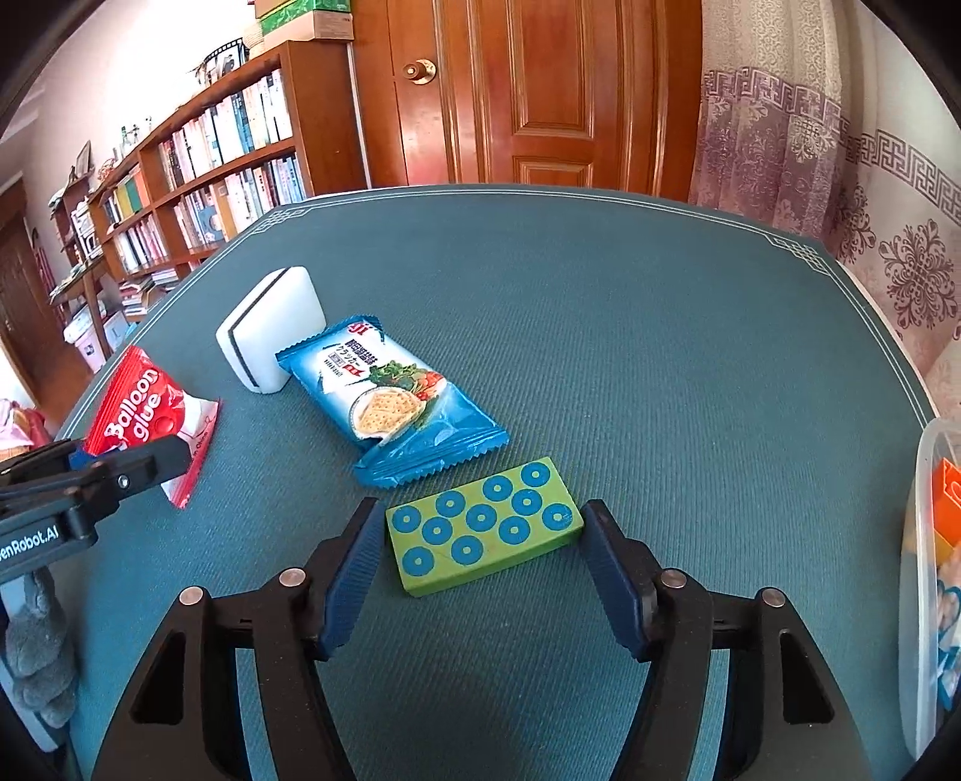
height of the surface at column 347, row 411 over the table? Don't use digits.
two centimetres
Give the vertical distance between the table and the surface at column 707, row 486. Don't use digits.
zero centimetres
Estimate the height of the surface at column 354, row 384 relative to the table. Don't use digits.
two centimetres
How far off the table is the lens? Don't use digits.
twelve centimetres
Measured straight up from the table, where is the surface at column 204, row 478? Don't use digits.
zero centimetres
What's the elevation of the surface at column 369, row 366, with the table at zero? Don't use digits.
two centimetres
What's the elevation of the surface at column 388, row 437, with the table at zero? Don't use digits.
two centimetres
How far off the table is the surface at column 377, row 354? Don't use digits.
two centimetres
